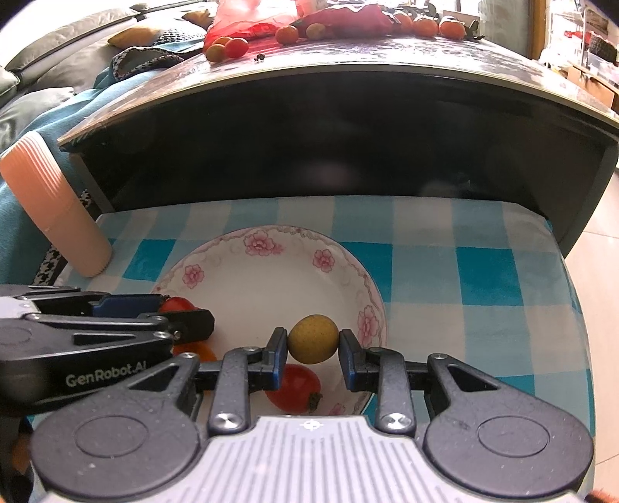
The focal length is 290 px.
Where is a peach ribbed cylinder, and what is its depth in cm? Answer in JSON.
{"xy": [65, 224], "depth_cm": 21.7}
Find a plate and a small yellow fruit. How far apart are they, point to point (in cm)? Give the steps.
Plate: pixel (263, 278), depth ≈ 22.9 cm
Small yellow fruit: pixel (314, 337), depth ≈ 13.2 cm
Gap across the image ≈ 4.7 cm
Depth gap = 22.9 - 13.2 = 9.7 cm
Total distance = sqrt(gap across the image^2 + depth gap^2) = sqrt(4.7^2 + 9.7^2) = 10.8 cm
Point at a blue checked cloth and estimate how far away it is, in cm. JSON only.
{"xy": [471, 280], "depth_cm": 20.5}
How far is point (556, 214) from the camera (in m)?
0.223
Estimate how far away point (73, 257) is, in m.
0.247
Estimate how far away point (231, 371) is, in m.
0.081
